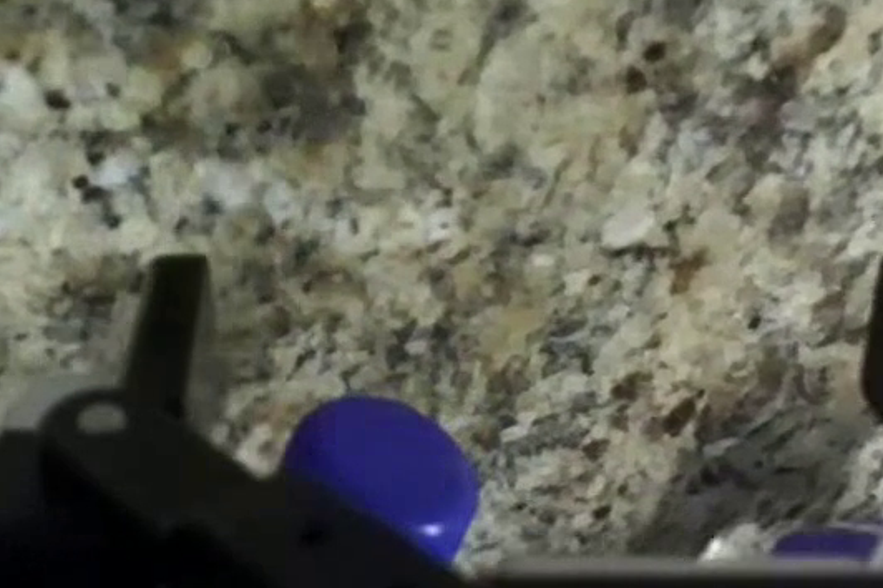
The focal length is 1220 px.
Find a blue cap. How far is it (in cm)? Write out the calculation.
Location: (374, 452)
Edges: (307, 415), (474, 511)
Apparent size = √((474 - 307)² + (511 - 415)²) = 193 px
Actual size ≈ 2.9 cm
Distance = focal length · actual size / apparent size = 1220 · 2.9 / 193 = 18.3 cm
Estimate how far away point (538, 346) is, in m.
0.226
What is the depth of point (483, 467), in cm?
24.2
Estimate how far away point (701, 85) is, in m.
0.201
